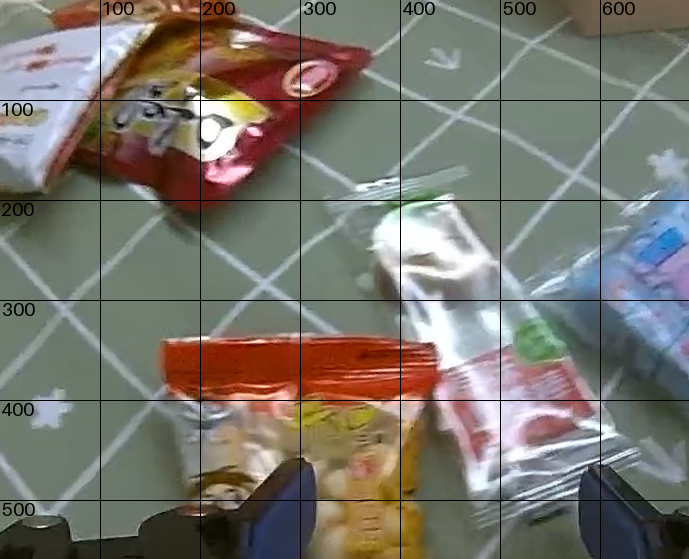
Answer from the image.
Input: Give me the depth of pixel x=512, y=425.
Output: 17.8 centimeters
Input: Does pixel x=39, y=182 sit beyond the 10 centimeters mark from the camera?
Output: yes
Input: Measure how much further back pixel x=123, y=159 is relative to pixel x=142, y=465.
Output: 5.9 centimeters
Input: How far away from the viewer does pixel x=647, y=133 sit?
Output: 24.0 centimeters
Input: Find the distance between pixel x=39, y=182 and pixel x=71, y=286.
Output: 3.8 centimeters
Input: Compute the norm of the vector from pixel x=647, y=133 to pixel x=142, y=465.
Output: 20.2 centimeters
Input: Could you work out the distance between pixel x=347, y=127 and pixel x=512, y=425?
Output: 13.1 centimeters
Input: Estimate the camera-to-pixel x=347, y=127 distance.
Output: 25.9 centimeters
